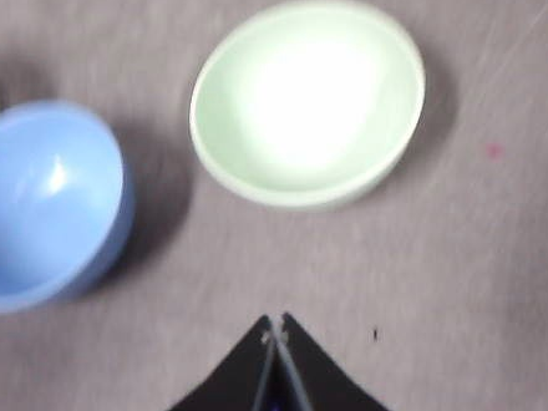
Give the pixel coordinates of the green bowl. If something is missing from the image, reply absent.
<307, 99>
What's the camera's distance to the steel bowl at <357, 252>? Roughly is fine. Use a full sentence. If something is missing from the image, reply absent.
absent
